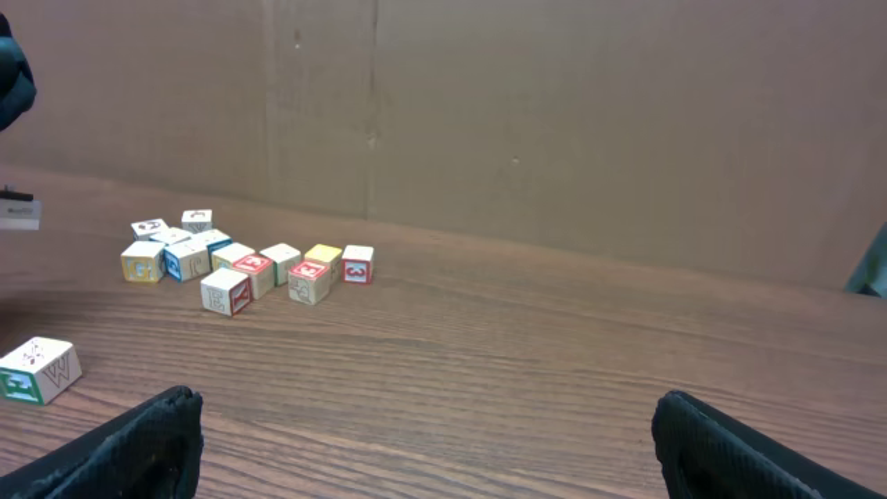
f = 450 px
If the red-faced cube at (358, 254) were nudged slightly to the left in the image, would the gap between it and the white cube at (42, 366) in the photo shrink?
(a) yes (b) no
-> a
To centre the white cube at (42, 366) in the photo, should the camera be panned left or right?
(a) right (b) left
-> b
